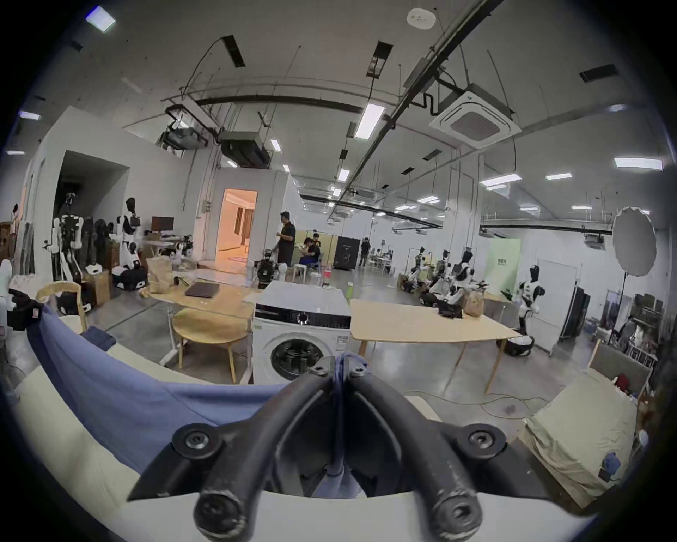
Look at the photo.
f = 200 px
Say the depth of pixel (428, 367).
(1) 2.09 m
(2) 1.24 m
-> 1
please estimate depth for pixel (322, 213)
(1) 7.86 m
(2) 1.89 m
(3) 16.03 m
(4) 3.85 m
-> 1
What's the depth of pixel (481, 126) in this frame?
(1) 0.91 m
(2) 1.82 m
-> 2
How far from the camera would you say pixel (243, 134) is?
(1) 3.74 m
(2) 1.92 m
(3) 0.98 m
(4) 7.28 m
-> 1
